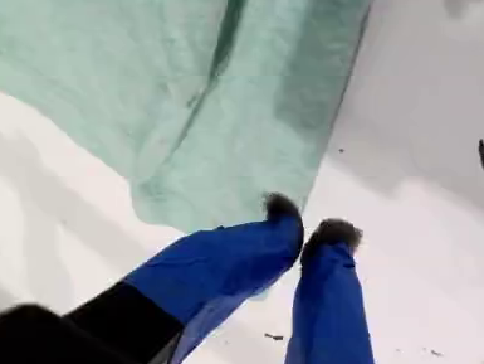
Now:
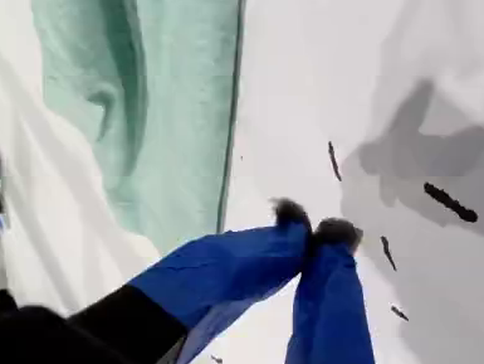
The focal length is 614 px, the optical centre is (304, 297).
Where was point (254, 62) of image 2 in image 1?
[378, 62]
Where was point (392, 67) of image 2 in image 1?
out of view
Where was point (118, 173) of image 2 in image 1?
[151, 166]
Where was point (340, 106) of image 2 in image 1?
out of view
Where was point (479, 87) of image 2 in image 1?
out of view
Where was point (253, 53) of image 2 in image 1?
[377, 54]
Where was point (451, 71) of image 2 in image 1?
out of view
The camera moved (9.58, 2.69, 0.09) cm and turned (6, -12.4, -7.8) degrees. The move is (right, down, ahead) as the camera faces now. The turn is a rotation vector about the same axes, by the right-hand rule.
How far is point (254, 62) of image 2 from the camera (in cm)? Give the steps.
Match in image 1: (378, 62)
Lens distortion: small
With the camera's turn undone = (378, 62) rotated by (-6, 12.4, 7.8) degrees = (542, 144)
Disparity in x = 542 − 254 = 288 px
Pixels from centre = 542 − 304 = 238 px
Depth = (focal length × move right − pixels from centre × move ahead) / disparity = (614 × 9.58 − 238 × 0.09) / 288 = (5882.12 − 21.42) / 288 = 5860.7 / 288 = 20.3 cm
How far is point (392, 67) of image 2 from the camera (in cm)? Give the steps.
Match in image 1: out of view, so can't triangulate
Estimated depth ≈ 15.5 cm
